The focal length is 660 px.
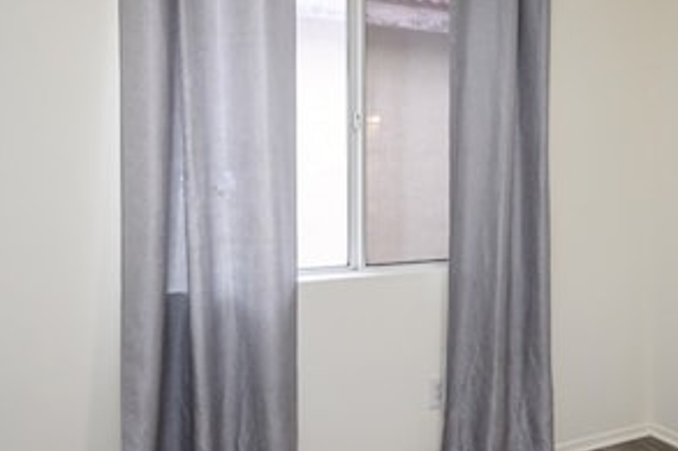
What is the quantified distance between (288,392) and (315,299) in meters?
0.34

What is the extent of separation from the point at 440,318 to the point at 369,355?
1.09ft

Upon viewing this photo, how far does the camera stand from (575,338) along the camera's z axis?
3.02 meters

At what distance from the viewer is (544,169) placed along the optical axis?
2774mm

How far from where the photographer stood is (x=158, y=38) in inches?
87.7

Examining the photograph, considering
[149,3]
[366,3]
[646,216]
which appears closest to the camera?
[149,3]

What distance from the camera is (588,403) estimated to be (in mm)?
3075

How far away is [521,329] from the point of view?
2809 millimetres

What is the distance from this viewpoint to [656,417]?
3179 mm

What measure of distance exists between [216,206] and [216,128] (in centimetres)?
26

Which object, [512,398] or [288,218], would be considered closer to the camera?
[288,218]

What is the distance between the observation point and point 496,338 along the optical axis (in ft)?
8.98

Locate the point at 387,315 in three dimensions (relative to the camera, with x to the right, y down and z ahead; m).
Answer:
(0.21, 0.35, 2.69)

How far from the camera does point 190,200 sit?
2288 millimetres

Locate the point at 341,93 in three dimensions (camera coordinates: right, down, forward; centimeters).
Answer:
(2, -53, 267)

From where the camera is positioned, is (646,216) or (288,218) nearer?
(288,218)

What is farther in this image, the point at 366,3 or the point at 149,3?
the point at 366,3

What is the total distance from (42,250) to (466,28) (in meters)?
1.68

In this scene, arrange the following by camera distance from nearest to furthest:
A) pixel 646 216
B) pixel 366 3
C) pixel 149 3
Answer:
1. pixel 149 3
2. pixel 366 3
3. pixel 646 216

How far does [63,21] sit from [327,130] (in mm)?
943

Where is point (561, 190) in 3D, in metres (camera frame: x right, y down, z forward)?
(1.03, -0.16, 2.93)

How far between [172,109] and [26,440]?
109cm

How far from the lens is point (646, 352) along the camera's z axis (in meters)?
3.18
